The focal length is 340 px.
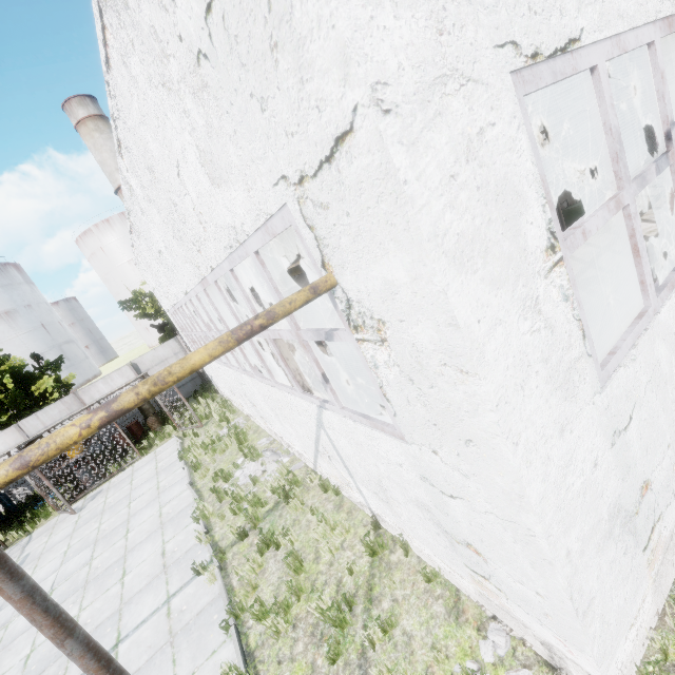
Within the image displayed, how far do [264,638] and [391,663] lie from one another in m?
2.15

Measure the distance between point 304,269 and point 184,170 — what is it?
6.12ft

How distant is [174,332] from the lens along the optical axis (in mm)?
23891

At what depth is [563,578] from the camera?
2529 mm

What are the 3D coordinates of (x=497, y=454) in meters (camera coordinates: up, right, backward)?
(-0.80, 1.09, -2.31)

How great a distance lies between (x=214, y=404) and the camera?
17562 mm

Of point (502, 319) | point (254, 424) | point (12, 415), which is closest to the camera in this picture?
point (502, 319)

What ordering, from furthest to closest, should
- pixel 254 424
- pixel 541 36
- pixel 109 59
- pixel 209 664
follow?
pixel 254 424, pixel 209 664, pixel 109 59, pixel 541 36

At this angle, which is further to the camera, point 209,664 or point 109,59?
point 209,664

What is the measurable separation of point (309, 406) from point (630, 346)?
406 centimetres

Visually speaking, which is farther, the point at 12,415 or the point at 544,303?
the point at 12,415

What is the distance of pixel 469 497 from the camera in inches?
116

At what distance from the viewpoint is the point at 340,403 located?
4465 millimetres

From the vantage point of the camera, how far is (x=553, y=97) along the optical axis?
21.8 meters

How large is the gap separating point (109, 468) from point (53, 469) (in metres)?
1.97

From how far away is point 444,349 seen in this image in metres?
2.15

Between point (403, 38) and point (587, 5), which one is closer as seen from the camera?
point (403, 38)

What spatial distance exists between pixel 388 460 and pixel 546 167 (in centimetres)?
1426

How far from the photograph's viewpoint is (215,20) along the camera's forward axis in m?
2.15

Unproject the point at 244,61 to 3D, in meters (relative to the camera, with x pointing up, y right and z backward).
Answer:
(1.76, -0.60, -2.15)

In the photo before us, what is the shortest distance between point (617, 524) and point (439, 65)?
12.5 ft

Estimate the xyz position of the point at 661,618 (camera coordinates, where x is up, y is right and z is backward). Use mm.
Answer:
(-2856, 3296, -3430)

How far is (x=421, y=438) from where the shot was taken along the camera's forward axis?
3.04 metres
